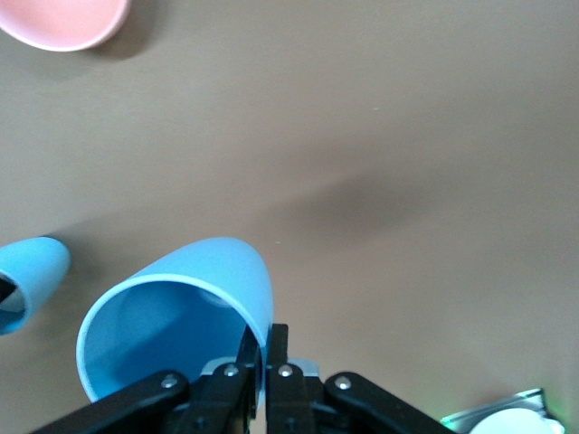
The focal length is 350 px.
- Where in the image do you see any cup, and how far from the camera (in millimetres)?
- (173,316), 213 mm
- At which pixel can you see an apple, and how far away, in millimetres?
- I can't spot any apple.
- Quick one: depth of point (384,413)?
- 95 mm
